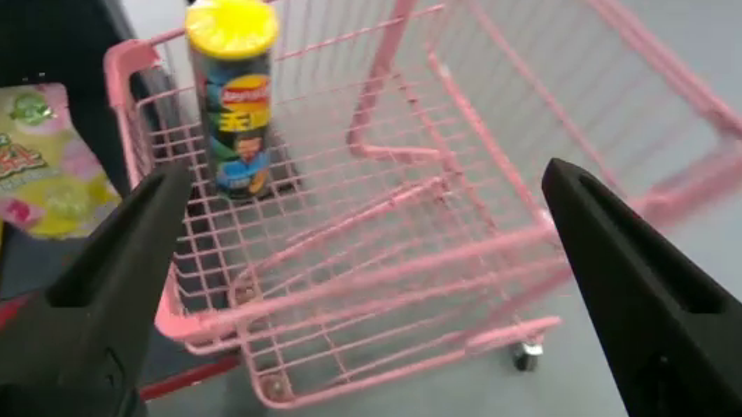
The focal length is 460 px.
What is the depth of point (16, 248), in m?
0.58
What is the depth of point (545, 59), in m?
1.45
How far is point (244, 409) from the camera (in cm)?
96.8
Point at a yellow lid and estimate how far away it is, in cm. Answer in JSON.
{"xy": [233, 21], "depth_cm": 34.8}
